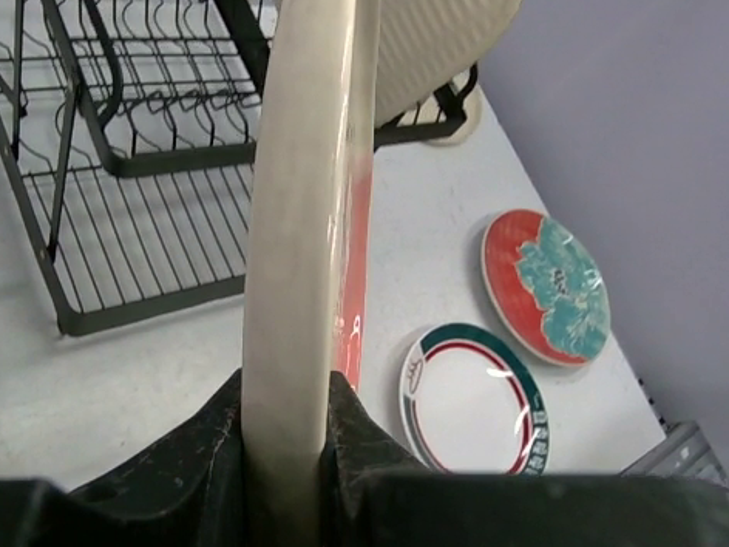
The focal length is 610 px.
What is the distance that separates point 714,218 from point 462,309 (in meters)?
0.342

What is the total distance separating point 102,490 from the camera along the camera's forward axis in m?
0.070

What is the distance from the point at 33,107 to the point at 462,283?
1.641 ft

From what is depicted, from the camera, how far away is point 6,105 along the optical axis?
52.2 centimetres

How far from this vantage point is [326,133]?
0.091 m

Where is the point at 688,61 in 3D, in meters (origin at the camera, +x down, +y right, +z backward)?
(-0.255, 0.389, -0.780)

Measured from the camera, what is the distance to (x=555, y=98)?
0.912m

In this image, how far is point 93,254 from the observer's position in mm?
516

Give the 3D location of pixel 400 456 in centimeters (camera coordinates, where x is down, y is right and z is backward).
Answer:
(2.7, 0.5, -8.9)

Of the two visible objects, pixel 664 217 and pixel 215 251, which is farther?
pixel 664 217

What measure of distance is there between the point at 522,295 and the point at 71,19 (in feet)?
1.963

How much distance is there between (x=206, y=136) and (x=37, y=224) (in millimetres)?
222

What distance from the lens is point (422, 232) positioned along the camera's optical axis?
0.753 metres

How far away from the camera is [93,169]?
538 millimetres

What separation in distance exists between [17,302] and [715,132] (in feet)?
2.589

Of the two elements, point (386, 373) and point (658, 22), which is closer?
point (386, 373)

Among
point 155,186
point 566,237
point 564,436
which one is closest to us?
point 155,186

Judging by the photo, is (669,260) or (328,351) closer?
(328,351)

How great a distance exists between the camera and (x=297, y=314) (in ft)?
0.298

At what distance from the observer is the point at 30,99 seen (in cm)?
53.7

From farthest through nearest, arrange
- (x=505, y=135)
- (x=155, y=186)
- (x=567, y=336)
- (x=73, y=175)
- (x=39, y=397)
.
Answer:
(x=505, y=135)
(x=567, y=336)
(x=155, y=186)
(x=73, y=175)
(x=39, y=397)

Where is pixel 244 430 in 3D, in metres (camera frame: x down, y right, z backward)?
(0.026, -0.020, -0.098)

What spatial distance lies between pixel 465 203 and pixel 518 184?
0.121 meters
